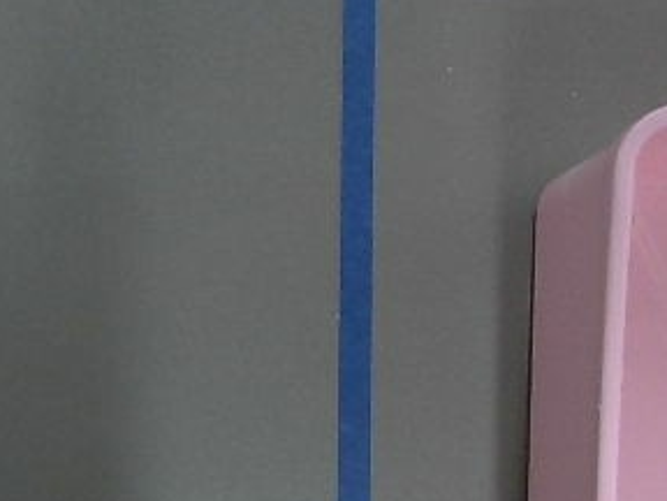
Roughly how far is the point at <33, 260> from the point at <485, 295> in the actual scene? ~13.8 centimeters
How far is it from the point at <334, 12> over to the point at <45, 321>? ~12.8 centimeters
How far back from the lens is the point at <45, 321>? ~32.3 centimeters
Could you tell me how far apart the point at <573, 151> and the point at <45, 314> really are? ~16.9 centimeters
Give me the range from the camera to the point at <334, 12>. ~32.6 centimeters
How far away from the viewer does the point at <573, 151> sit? ~33.2 centimeters
